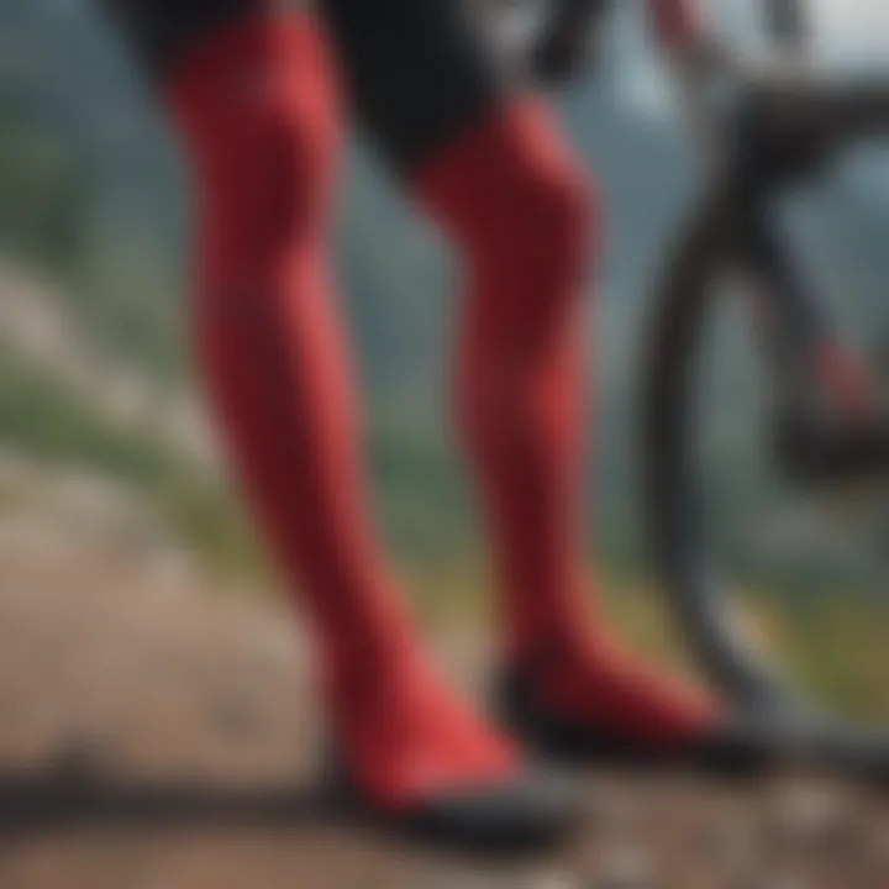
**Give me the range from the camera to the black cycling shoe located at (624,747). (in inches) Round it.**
103 in

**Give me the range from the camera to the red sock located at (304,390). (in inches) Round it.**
99 in

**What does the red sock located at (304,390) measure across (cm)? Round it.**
10 cm

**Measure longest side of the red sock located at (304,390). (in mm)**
597 mm

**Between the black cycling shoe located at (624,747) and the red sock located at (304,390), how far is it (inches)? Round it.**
16 in

